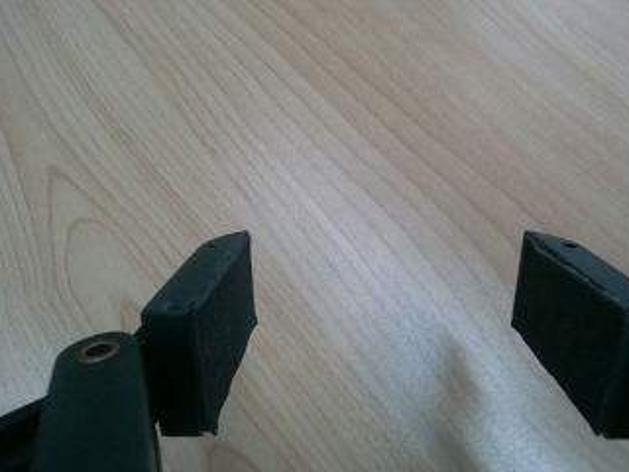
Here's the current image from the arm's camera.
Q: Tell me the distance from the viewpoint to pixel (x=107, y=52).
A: 21.4cm
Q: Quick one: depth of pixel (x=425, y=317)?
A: 14.1cm
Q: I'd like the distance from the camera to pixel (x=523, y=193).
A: 15.9cm
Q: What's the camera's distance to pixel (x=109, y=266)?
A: 15.9cm
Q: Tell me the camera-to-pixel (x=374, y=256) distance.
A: 15.2cm
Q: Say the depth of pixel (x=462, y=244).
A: 15.2cm
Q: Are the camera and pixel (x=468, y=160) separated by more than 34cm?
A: No
